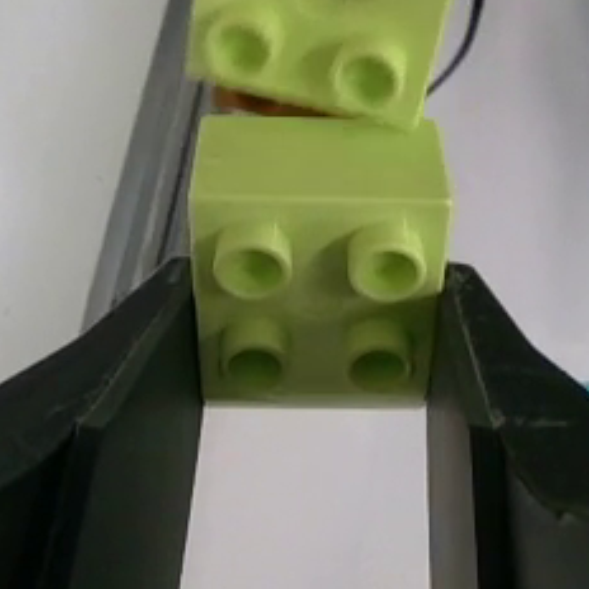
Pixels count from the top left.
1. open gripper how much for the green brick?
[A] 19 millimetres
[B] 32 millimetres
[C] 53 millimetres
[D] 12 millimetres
[B]
